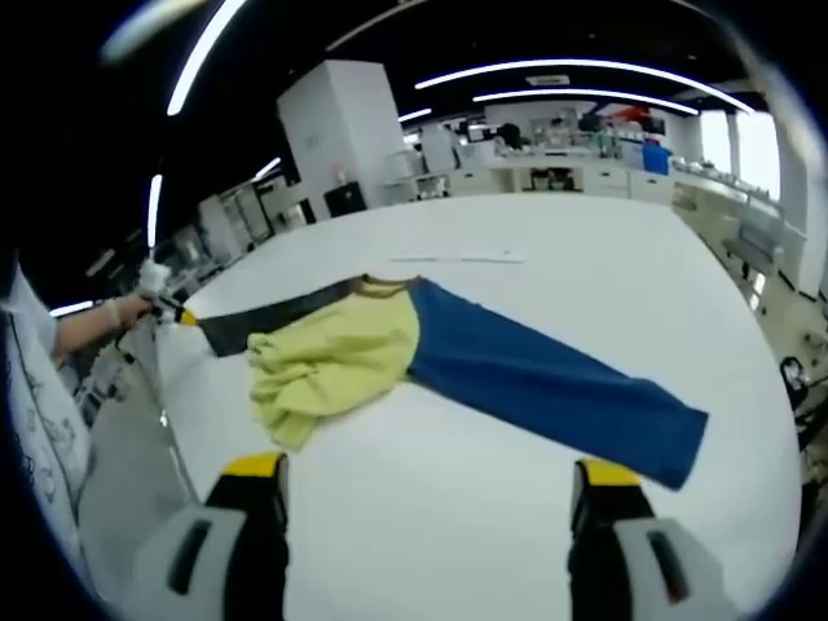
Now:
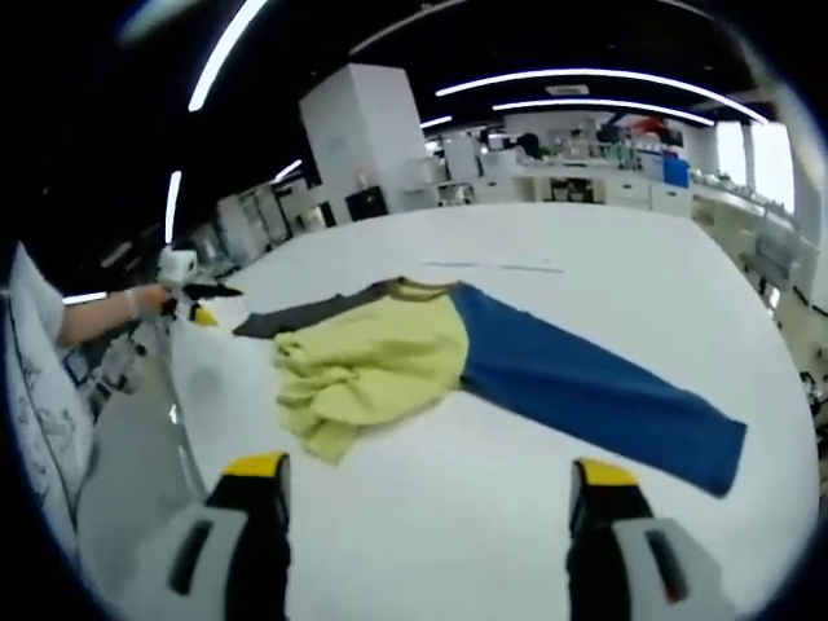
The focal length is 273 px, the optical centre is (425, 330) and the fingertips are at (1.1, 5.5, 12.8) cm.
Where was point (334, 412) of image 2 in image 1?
[296, 404]
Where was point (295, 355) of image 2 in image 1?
[266, 353]
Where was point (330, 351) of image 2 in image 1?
[295, 348]
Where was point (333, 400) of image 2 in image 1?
[295, 393]
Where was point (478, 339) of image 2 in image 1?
[431, 333]
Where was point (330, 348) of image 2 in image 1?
[295, 346]
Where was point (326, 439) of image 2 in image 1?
[290, 429]
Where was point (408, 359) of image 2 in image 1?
[361, 353]
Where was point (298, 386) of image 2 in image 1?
[268, 382]
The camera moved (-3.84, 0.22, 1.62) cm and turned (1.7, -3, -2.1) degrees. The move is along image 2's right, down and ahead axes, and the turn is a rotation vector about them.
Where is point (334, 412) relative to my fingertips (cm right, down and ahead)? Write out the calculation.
Same point in image 1: (296, 404)
Lens distortion: too large to triangulate
Estimated depth ≈ 25.7 cm
Right of the camera ≈ -9.2 cm
Down from the camera ≈ 8.3 cm
From the fingertips = (right, down, depth) − fingertips = (-9.2, 8.3, 25.7) − (1.1, 5.5, 12.8) = (-10.3, 2.8, 12.9) cm
Would closing now pinch that exact spot? no
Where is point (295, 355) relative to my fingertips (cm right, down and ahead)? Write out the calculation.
Same point in image 1: (266, 353)
Lens distortion: too large to triangulate
Estimated depth ≈ 32.6 cm
Right of the camera ≈ -17.0 cm
Down from the camera ≈ 3.2 cm
From the fingertips = (right, down, depth) − fingertips = (-17.0, 3.2, 32.6) − (1.1, 5.5, 12.8) = (-18.1, -2.3, 19.8) cm
Would closing now pinch that exact spot? no
